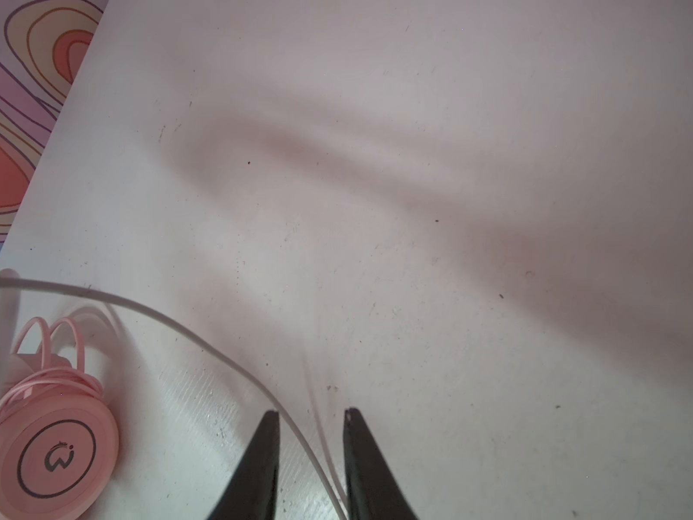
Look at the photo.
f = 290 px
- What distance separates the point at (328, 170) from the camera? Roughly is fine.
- About 23 centimetres from the camera.
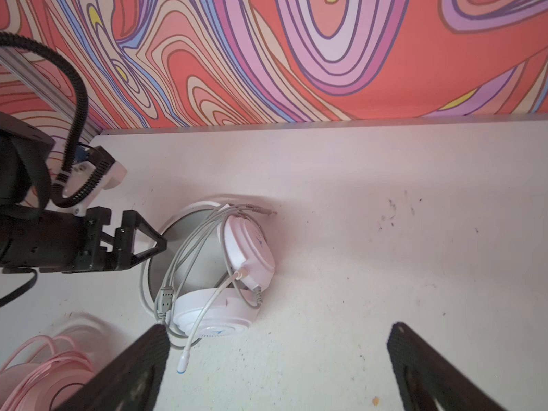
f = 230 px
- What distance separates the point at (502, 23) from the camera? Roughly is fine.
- About 29 centimetres from the camera.
